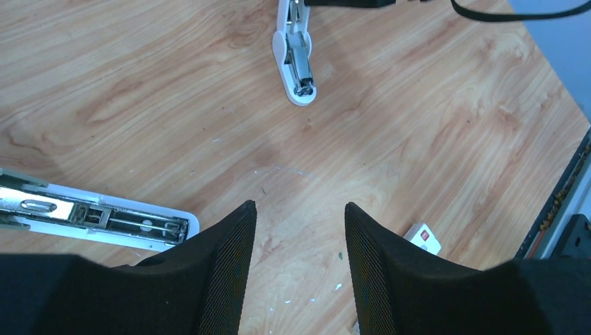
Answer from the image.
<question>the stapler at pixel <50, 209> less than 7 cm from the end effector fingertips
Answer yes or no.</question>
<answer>No.</answer>
